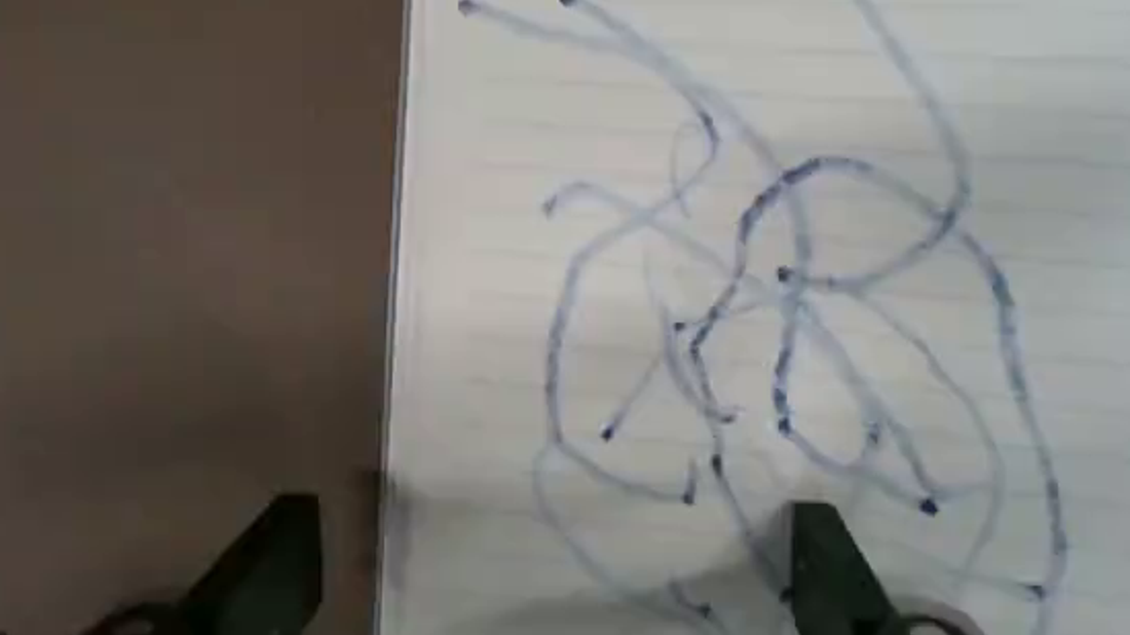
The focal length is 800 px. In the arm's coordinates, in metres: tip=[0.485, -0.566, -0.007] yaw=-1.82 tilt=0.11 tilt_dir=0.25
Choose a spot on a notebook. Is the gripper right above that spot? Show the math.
Notebook: at (824, 179)
Where the gripper would land: (559, 510)
Offset right in the image ≈ 0.048 m
Offset up in the image ≈ 0.064 m
Image right, in the arm's axes = (cos(yaw), sin(yaw)) = (cos(-1.82), sin(-1.82)) = (-0.247, -0.969)
Image up, in the arm's axes = (-sin(yaw), cos(yaw)) = (0.969, -0.247)
Move = offset right · image right + offset up · image up = 0.048 · (-0.247, -0.969) + 0.064 · (0.969, -0.247) = (0.050, -0.062) m
New position = tip + move = (0.485, -0.566) + (0.050, -0.062) = (0.535, -0.628) m
Distance to move = √(0.050² + (-0.062)²) = 0.080 m
Lined up (within 0.02 m)? 0.080 ≥ 0.02, so no
